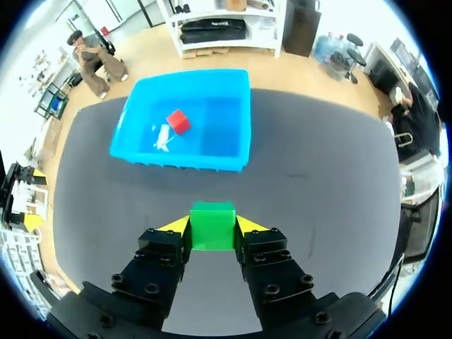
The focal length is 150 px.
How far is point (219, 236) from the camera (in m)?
0.102
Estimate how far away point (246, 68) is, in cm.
121.5
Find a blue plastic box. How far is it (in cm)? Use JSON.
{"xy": [212, 97], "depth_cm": 28.2}
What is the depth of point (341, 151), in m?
0.229
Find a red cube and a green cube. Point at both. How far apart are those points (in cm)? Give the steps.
Red cube: at (178, 120), depth ≈ 24.8 cm
Green cube: at (212, 219), depth ≈ 10.3 cm
Difference across the image ≈ 13.4 cm
Depth difference = 24.8 − 10.3 = 14.5 cm
Distance = √(difference across the image² + depth difference²) = √(13.4² + 14.5²) = 19.7 cm
